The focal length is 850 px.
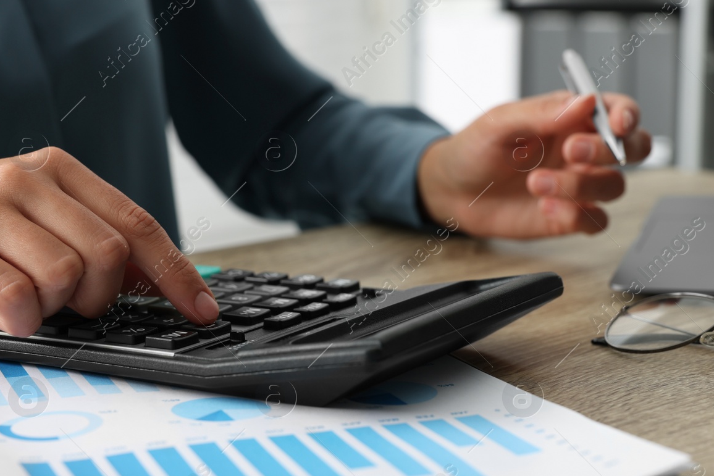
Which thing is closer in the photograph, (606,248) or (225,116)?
(606,248)

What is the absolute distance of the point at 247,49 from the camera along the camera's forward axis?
3.54ft

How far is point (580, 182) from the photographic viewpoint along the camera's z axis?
0.76 m

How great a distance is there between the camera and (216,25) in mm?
1088

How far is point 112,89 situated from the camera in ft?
3.05

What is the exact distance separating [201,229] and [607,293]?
1864 mm

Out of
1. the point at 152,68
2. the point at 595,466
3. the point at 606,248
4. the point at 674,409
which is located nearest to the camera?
the point at 595,466

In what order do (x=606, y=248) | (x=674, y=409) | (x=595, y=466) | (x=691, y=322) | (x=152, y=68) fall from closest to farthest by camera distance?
(x=595, y=466) → (x=674, y=409) → (x=691, y=322) → (x=606, y=248) → (x=152, y=68)

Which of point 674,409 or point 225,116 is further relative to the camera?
point 225,116

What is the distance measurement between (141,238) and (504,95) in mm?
2399

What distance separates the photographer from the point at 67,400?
0.42 meters

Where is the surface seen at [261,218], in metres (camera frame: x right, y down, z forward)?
(-0.13, -0.03, 1.20)

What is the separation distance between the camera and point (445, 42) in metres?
2.95

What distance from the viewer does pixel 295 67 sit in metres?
1.08

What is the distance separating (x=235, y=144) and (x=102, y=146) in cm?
21

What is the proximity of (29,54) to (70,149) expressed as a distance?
10cm

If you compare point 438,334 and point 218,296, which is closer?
point 438,334

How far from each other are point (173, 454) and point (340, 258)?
1.45 feet

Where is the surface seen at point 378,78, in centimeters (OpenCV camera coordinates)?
(8, -54, 294)

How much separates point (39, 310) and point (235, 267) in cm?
29

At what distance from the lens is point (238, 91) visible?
3.56 feet

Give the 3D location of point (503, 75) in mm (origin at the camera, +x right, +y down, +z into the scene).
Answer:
(472, -525, 2761)

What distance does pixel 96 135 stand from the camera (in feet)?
3.02
